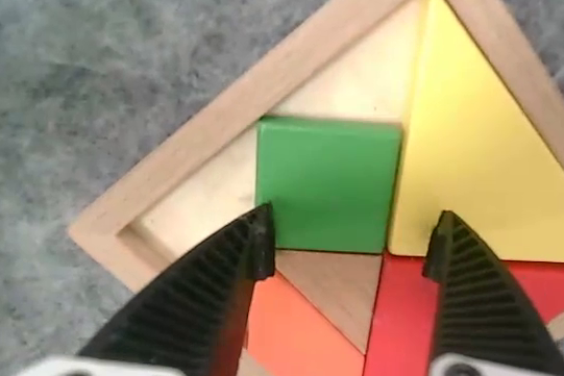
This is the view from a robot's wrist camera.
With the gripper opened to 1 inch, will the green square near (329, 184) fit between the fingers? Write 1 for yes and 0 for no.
0
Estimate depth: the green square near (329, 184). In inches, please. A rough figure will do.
Close to 5 inches.
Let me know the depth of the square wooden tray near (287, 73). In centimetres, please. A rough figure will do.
Around 12 centimetres.
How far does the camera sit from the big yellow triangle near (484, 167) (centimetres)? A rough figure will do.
Looks like 13 centimetres.
